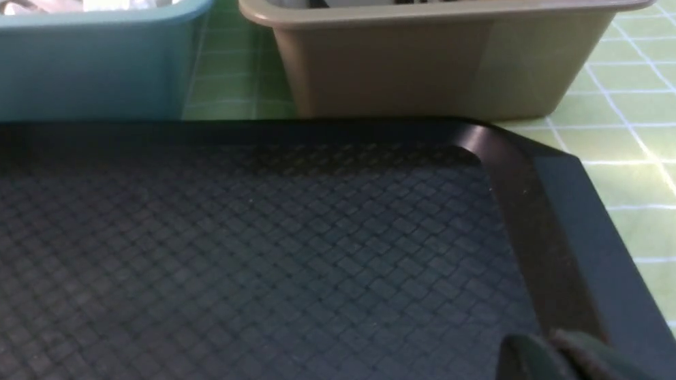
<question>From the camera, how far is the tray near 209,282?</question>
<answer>The tray near 209,282 is at a depth of 12.0 inches.</answer>
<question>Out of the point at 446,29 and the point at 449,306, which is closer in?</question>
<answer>Of the point at 446,29 and the point at 449,306, nearest the camera position is the point at 449,306.</answer>
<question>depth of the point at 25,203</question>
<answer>Along the camera's viewing axis, the point at 25,203 is 13.6 inches out.</answer>
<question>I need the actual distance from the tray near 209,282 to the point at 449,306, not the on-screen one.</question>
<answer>Measured in 3D, the distance from the tray near 209,282 to the point at 449,306 is 4.7 inches.</answer>
